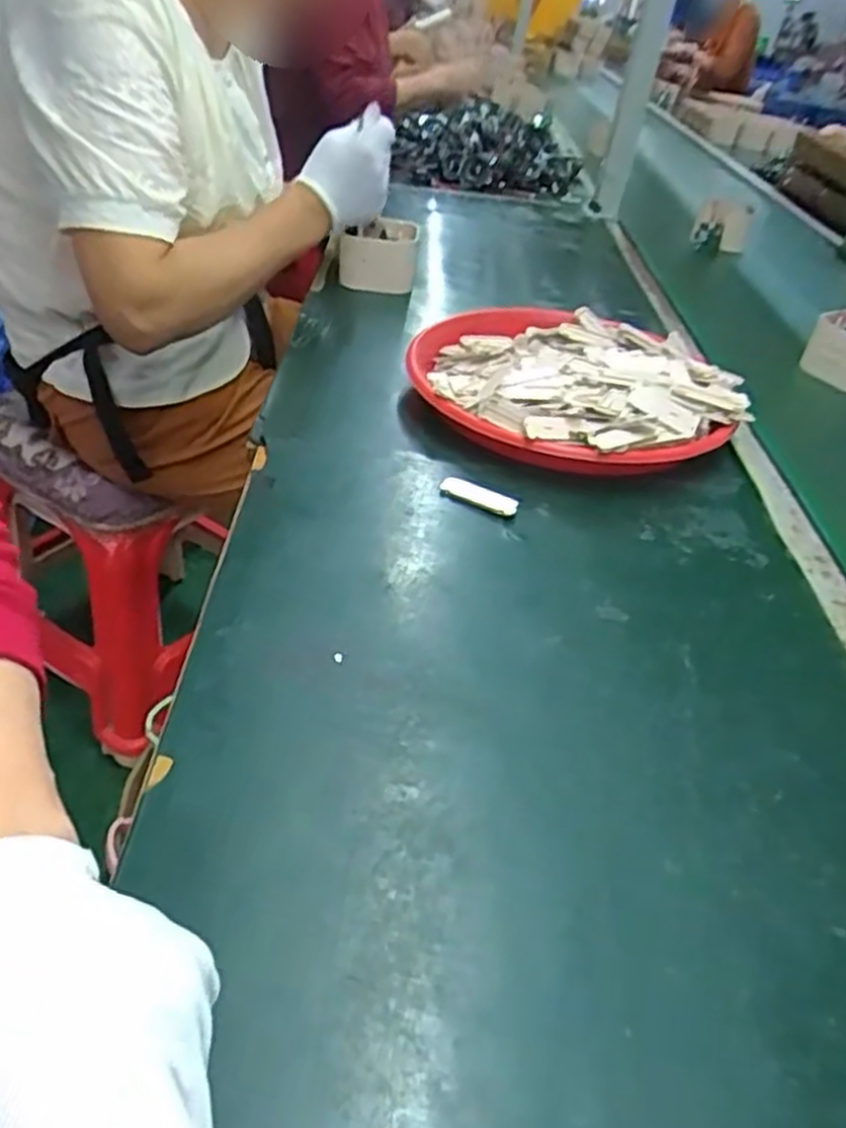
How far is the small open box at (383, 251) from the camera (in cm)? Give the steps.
Opposite edges: (337, 256), (417, 256)
Physical span ~ 9.4 cm
Span in the image = 417 - 337 = 80 px
Focal length ~ 790 px
Distance = focal length * physical span / span in the image = 790 * 9.4 / 80 = 92.8 cm
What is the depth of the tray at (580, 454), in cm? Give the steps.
Opposite edges: (406, 350), (737, 426)
Physical span ~ 31.0 cm
Span in the image = sqrt((737 - 406)**2 + (426 - 350)**2) = 340 px
Distance = focal length * physical span / span in the image = 790 * 31.0 / 340 = 72.0 cm
